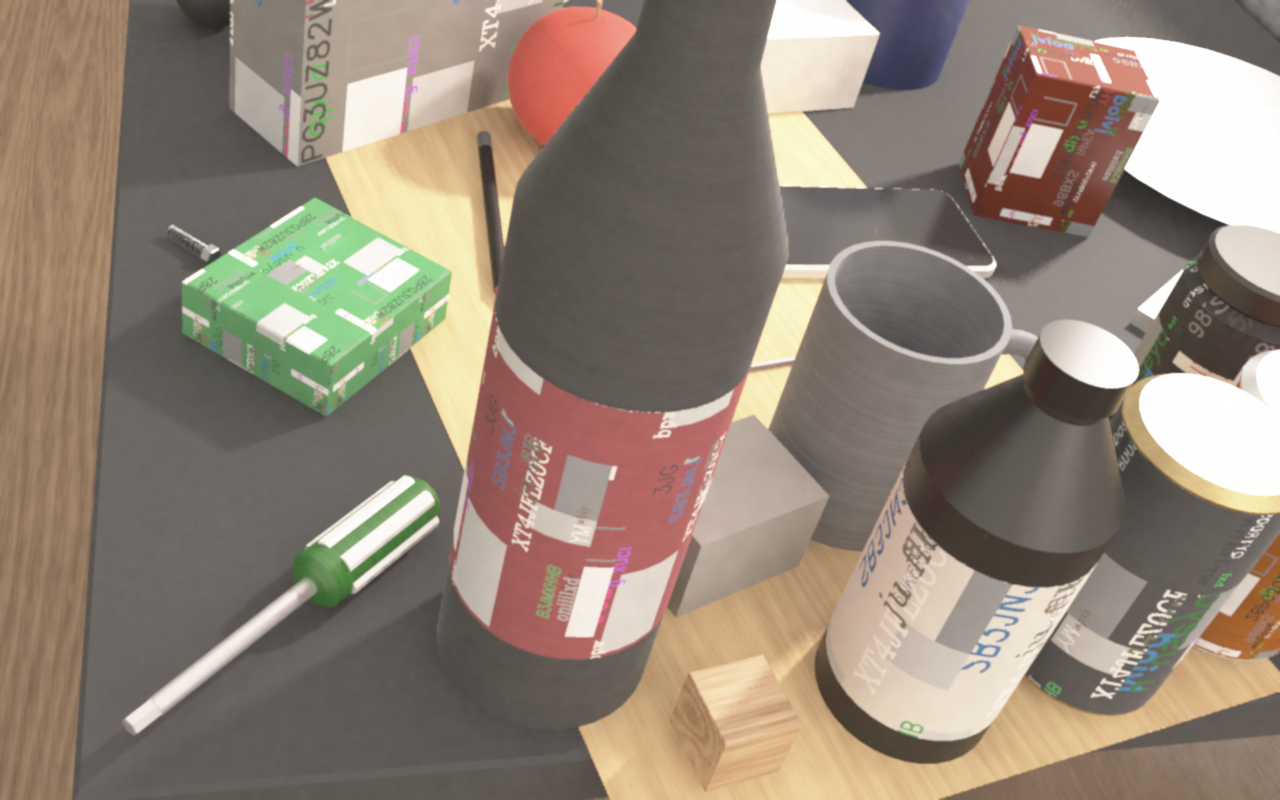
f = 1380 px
Input: How far does the box at pixel 316,304 lie from the point of view of this shot?
(A) 0.56 m (B) 0.79 m (C) 0.28 m (D) 0.39 m
Output: A
Input: What depth does the camera see the spot at 57,156 at?
(A) 0.97 m (B) 2.05 m
Output: B
Input: What's the spatial distance between the mug at pixel 878,384 and the can at pixel 1167,540?
(A) 0.11 m (B) 0.22 m
Output: A
Input: How far is it from the spot at 42,241 over to the box at pixel 316,304?
(A) 2.98 m (B) 0.78 m (C) 1.53 m (D) 5.80 m
Output: C
Input: Tell me the distance from the camera to the mug at pixel 878,384.
(A) 0.50 m (B) 0.23 m (C) 1.09 m (D) 2.35 m
Output: A
